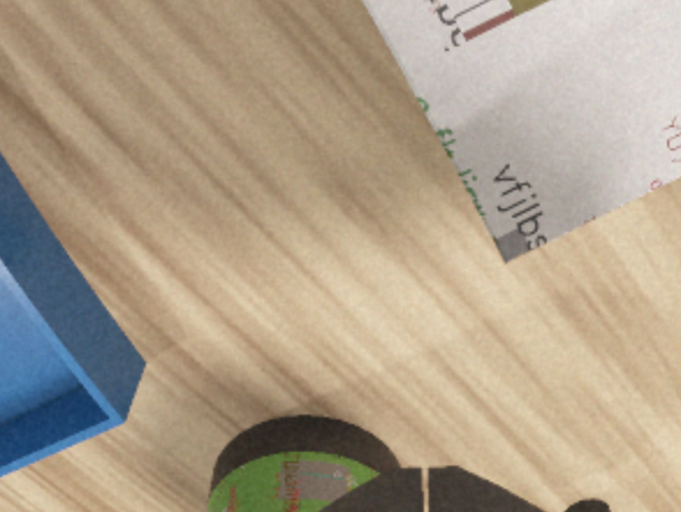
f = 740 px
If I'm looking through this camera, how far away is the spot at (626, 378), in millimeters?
191 millimeters
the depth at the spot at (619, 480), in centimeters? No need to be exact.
21 centimeters
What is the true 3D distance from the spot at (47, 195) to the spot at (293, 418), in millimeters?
85 millimeters
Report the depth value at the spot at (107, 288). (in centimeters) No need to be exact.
18 centimeters
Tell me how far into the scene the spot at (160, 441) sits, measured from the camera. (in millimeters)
200 millimeters
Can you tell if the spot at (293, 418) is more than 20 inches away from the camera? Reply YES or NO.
NO
